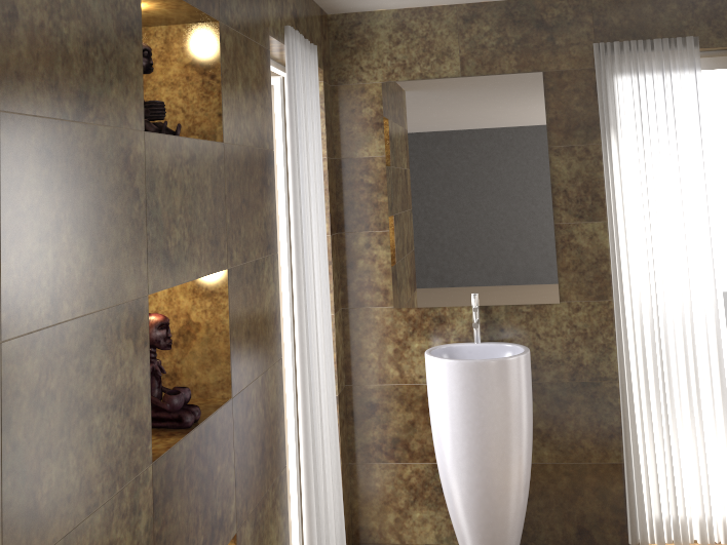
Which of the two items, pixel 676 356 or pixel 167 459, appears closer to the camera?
pixel 167 459

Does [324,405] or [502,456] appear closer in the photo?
[324,405]

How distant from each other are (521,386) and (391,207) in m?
1.00

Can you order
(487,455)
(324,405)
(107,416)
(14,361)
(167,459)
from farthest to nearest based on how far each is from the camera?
(487,455) > (324,405) > (167,459) > (107,416) > (14,361)

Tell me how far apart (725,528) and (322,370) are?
6.34 ft

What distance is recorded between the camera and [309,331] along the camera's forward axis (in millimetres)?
3406

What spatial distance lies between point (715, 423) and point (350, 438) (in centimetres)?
163

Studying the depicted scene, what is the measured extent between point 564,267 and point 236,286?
6.61 ft

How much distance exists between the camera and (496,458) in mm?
3892

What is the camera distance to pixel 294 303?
13.6ft

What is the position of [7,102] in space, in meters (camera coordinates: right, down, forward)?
(-0.57, -0.27, 1.40)

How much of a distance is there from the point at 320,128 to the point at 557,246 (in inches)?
49.8

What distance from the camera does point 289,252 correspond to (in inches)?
163

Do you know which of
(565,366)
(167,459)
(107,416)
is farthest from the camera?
(565,366)

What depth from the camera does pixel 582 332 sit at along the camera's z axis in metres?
4.21

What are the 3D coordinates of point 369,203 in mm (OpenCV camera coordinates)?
(27, -330, 4292)

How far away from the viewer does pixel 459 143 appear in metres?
4.19

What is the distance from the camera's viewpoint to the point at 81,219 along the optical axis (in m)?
1.67

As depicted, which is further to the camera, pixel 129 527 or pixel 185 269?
pixel 185 269

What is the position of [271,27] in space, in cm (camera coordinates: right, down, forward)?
(-33, -88, 311)

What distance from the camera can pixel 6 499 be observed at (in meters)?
1.44

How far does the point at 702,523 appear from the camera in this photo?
164 inches

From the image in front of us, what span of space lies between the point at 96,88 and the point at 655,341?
3.10 metres
